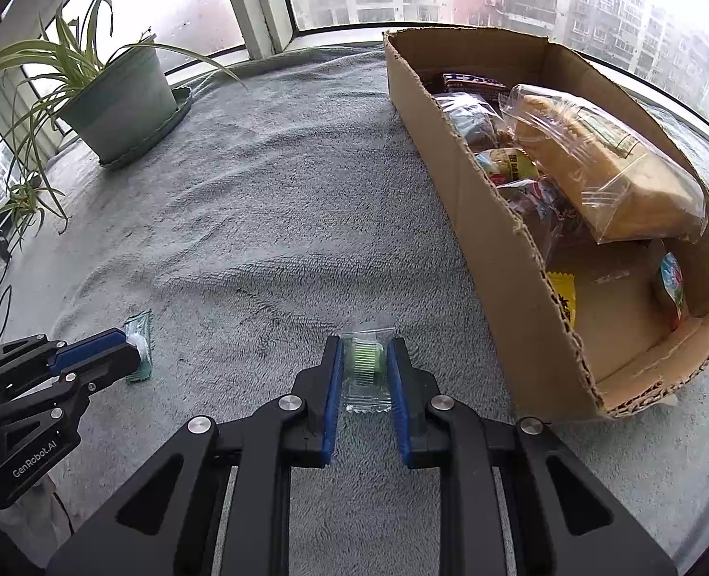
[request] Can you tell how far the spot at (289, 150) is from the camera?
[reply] The distance from the camera to the spot at (289, 150) is 19.4 centimetres.
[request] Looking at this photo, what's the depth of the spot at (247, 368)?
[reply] The distance from the camera to the spot at (247, 368) is 13.2 centimetres.
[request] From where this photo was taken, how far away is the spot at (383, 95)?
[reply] The z-distance from the camera to the spot at (383, 95) is 21.3 centimetres.
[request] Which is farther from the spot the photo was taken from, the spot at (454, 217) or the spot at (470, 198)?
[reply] Of the pair the spot at (454, 217) and the spot at (470, 198), the one farther out is the spot at (454, 217).
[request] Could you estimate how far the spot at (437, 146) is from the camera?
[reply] The distance between the lens and the spot at (437, 146) is 12.4 centimetres.
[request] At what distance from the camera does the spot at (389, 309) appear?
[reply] The spot at (389, 309) has a depth from the camera of 13.6 centimetres.
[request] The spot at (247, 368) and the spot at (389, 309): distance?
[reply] From the spot at (247, 368) to the spot at (389, 309) it is 7.3 centimetres.
